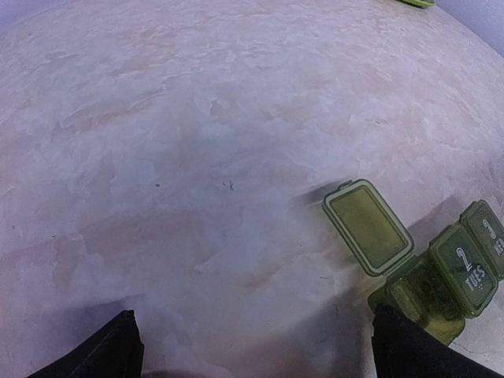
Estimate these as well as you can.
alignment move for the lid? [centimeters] right: 5.3 cm; up: 1.7 cm
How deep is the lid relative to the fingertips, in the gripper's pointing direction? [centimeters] ~4.0 cm
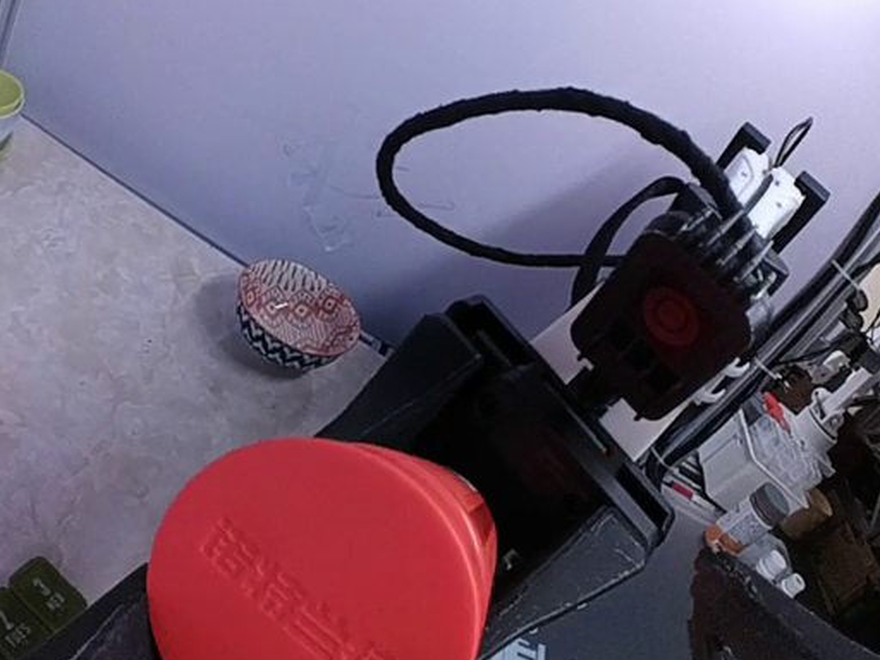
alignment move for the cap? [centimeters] left: 1.6 cm; up: 1.9 cm
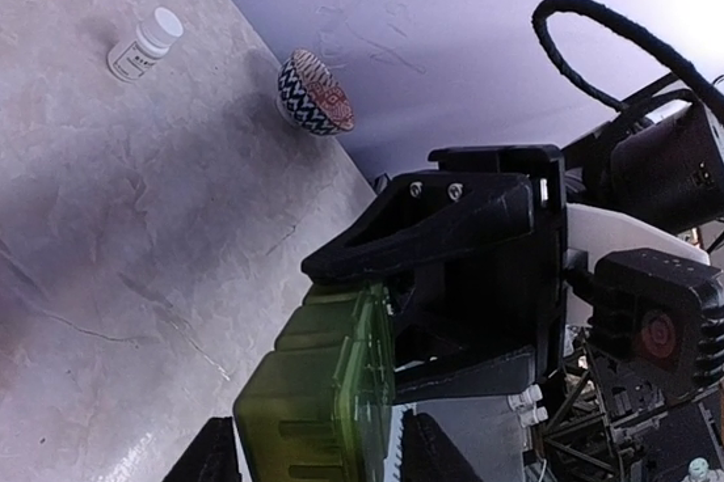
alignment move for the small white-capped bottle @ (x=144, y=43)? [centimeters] left: 12.3 cm; up: 5.8 cm
